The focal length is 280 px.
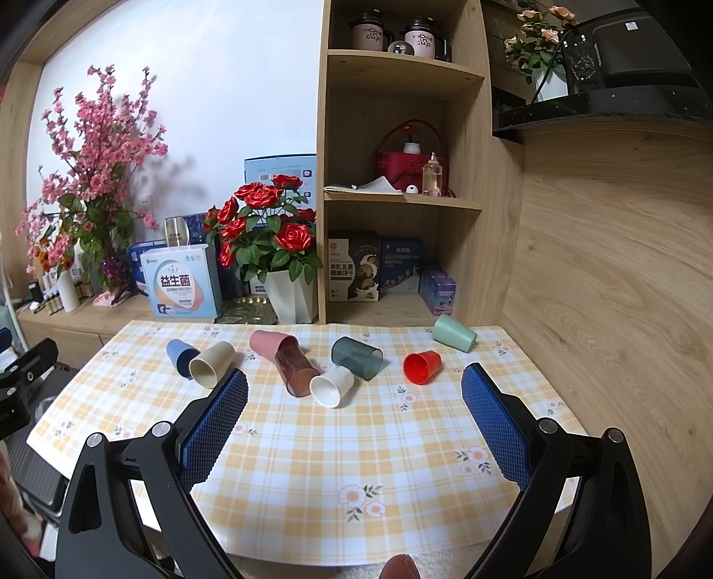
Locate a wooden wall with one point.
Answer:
(615,290)

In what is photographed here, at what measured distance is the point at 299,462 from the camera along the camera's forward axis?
0.373 metres

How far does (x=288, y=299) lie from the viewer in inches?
29.59

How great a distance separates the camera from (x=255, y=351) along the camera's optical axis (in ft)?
2.049

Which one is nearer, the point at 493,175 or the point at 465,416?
the point at 465,416

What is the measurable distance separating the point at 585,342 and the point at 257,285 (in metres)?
1.045

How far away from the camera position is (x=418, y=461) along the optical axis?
37.2 centimetres

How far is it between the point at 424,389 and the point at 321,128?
62.7 centimetres

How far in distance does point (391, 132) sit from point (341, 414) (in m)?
0.852

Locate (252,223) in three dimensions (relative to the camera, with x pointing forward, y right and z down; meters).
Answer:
(0.589, -0.226, -0.166)

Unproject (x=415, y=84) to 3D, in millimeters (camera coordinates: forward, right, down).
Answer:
(649, 199, -655)

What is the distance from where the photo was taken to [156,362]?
22.17 inches

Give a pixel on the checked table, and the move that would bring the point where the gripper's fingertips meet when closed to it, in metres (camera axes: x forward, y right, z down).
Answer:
(357, 454), offset (0.263, 0.008, 0.219)

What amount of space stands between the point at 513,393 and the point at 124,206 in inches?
61.90

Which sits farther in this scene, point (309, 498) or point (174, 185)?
point (174, 185)

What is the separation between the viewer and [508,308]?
740 millimetres

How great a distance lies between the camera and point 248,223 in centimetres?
59.1

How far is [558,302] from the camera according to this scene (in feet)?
1.706

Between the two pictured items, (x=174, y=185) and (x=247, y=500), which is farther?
(x=174, y=185)
